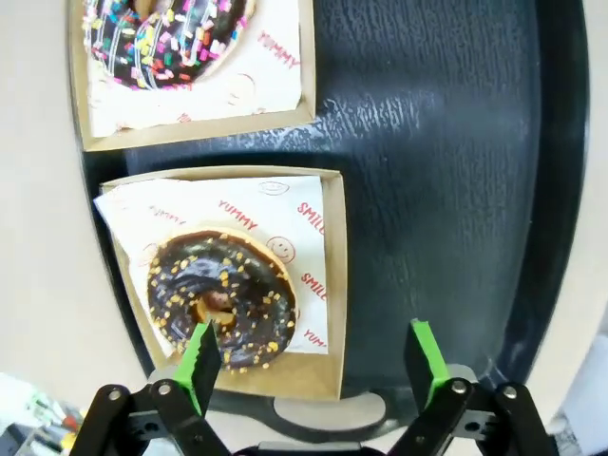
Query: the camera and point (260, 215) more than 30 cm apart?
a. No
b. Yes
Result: a. No
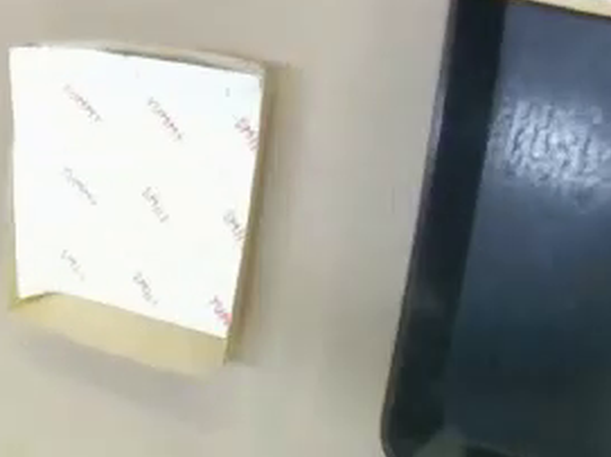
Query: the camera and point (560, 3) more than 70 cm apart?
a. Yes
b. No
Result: b. No
